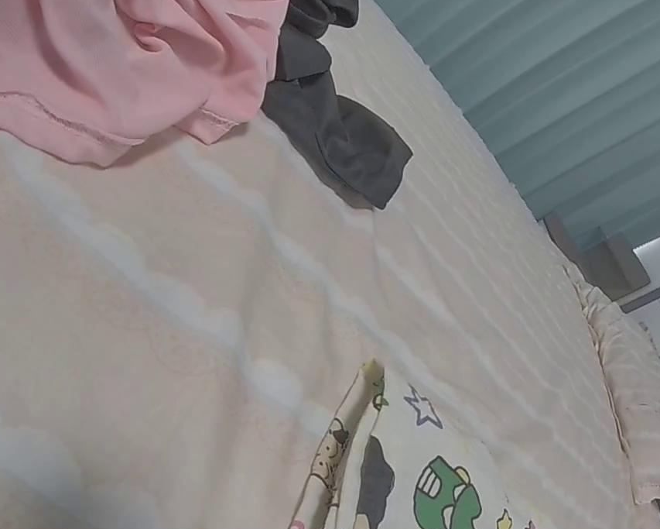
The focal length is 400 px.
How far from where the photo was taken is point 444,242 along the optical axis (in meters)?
0.403

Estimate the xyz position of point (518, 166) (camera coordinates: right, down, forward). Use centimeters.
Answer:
(69.3, -40.0, 143.1)

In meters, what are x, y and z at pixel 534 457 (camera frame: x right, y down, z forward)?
(0.175, 0.165, 0.290)

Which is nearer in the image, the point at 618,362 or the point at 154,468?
the point at 154,468

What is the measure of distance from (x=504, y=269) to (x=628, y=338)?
668mm

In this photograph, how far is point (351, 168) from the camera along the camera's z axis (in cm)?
29.2

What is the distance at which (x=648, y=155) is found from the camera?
124.6cm

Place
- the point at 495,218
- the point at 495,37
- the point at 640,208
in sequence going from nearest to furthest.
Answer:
the point at 495,218, the point at 495,37, the point at 640,208

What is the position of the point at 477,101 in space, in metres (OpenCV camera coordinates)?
(0.483, -0.586, 1.329)

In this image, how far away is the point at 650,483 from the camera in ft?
1.786

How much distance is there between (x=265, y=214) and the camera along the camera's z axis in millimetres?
225

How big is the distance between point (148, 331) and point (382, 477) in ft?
0.369

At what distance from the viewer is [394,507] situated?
15.1cm

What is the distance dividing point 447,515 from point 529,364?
0.300 metres

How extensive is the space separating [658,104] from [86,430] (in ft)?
5.640

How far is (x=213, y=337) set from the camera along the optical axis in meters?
0.159

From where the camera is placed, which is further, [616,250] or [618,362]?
[616,250]

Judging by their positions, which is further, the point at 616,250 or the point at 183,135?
the point at 616,250

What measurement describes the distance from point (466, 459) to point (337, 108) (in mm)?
287

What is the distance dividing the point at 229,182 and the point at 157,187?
44 millimetres

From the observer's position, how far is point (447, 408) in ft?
0.784

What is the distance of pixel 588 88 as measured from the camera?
3.911 ft

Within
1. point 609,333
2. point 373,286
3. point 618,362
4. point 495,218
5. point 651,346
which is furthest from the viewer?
point 651,346
